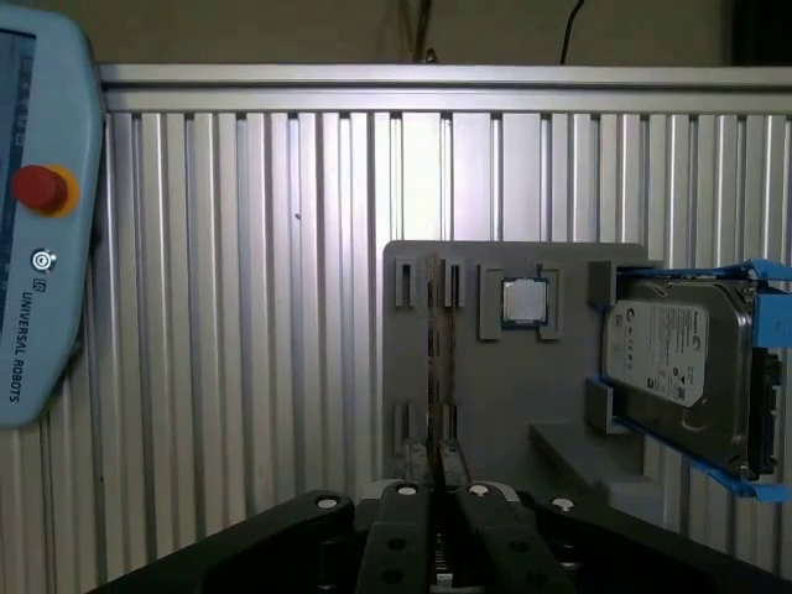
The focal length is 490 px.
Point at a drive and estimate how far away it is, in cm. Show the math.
Pixel: (680, 371)
Opposite edges: (686, 449), (696, 279)
Apparent size = sqrt((696 - 686)^2 + (449 - 279)^2) = 170 px
True size ≈ 9.8 cm
Distance = focal length * true size / apparent size = 490 * 9.8 / 170 = 28.2 cm
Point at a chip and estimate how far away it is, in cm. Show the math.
Pixel: (524, 301)
Opposite edges: (524, 279), (524, 324)
Apparent size = 324 - 279 = 45 px
True size ≈ 3.4 cm
Distance = focal length * true size / apparent size = 490 * 3.4 / 45 = 37.0 cm
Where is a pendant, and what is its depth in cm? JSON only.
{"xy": [26, 209], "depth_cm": 33.9}
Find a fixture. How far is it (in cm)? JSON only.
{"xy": [496, 396], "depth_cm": 38.1}
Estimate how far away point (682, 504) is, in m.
0.401
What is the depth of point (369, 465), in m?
0.389
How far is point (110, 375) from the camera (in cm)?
37.8
